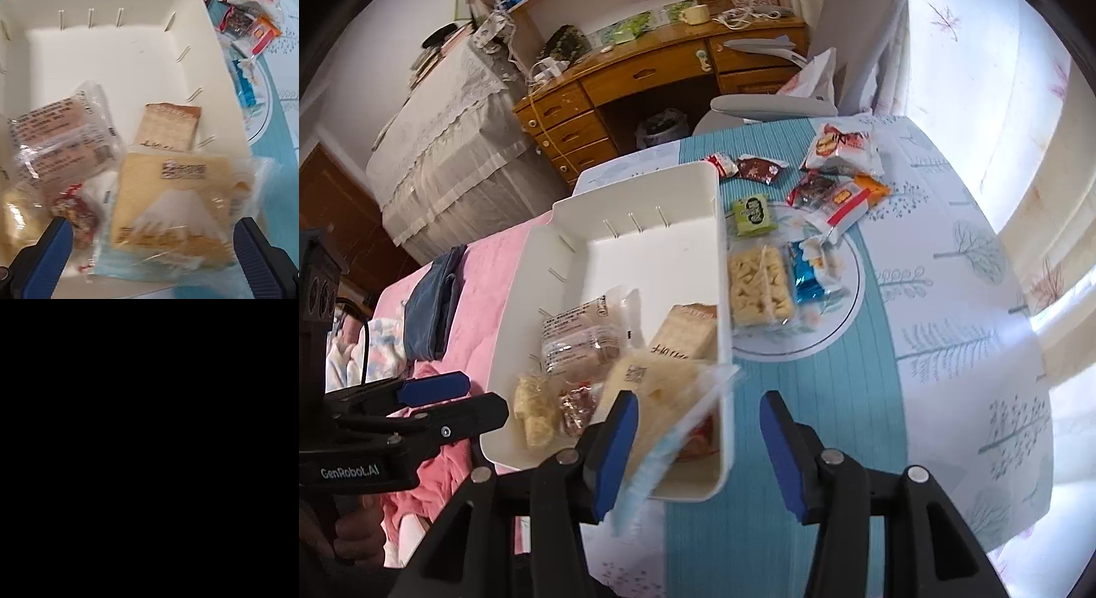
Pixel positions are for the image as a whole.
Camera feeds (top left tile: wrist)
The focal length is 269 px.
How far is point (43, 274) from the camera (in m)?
0.080
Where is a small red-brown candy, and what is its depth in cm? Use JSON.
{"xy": [76, 214], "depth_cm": 24.1}
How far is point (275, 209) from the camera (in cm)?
33.5
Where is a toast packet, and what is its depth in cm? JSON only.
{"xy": [170, 127], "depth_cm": 29.7}
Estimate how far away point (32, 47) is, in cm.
29.9
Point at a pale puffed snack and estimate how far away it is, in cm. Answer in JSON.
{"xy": [17, 219], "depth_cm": 19.3}
